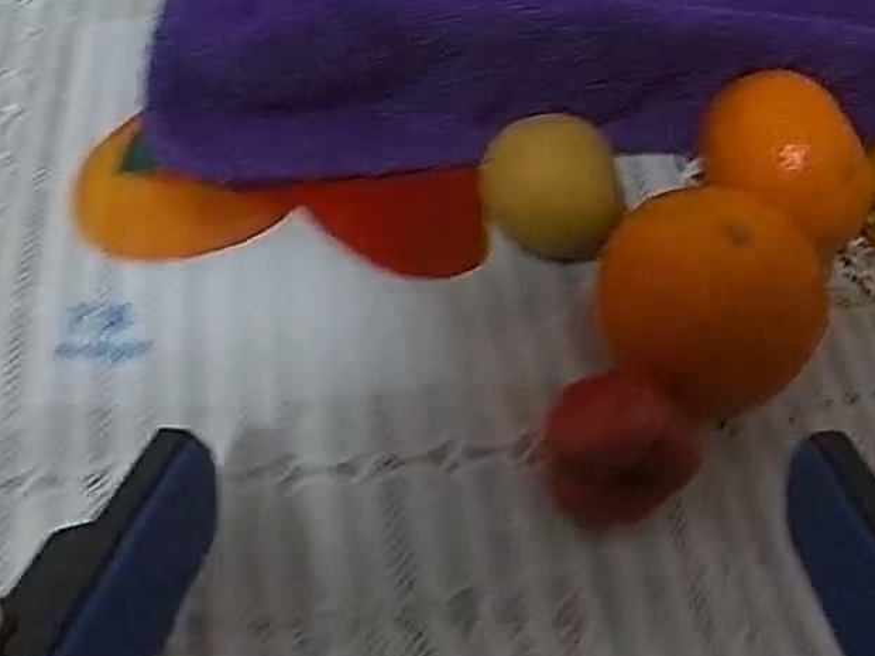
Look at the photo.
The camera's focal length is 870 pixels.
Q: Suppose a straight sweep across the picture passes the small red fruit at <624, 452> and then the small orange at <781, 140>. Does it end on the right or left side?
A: right
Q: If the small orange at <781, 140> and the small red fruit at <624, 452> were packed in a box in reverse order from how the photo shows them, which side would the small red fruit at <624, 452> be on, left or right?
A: right
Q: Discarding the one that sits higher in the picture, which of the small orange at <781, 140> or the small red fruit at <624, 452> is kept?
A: the small red fruit
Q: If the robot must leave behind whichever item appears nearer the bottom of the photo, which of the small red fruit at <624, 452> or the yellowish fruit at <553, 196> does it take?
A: the yellowish fruit
